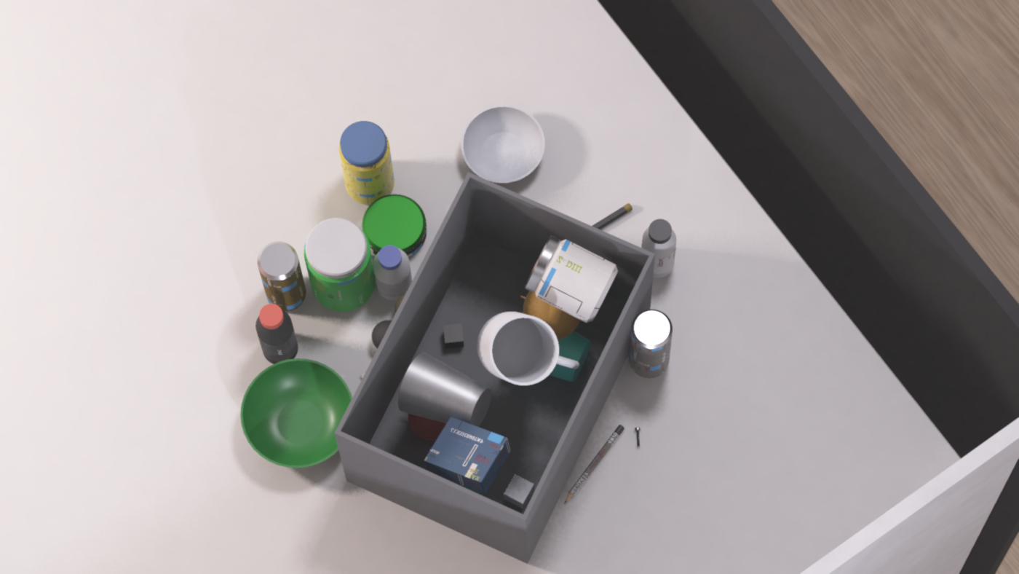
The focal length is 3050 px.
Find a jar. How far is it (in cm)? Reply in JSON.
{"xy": [366, 162], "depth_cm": 394.1}
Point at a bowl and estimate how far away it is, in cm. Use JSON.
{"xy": [295, 412], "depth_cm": 398.5}
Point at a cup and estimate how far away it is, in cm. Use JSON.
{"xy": [442, 392], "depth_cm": 383.9}
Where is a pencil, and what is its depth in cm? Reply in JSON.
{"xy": [613, 216], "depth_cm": 406.1}
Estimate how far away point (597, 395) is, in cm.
387.4
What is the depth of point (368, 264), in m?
3.937
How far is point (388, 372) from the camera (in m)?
3.887
